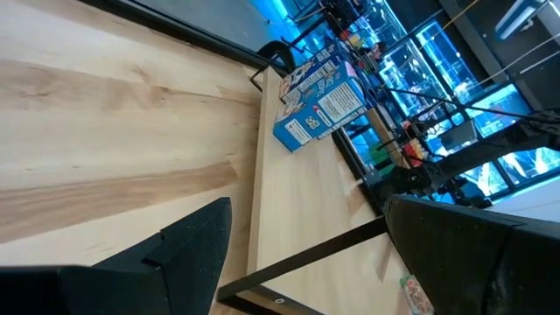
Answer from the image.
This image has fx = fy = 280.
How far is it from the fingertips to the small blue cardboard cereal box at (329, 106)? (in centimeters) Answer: approximately 26.9 centimeters
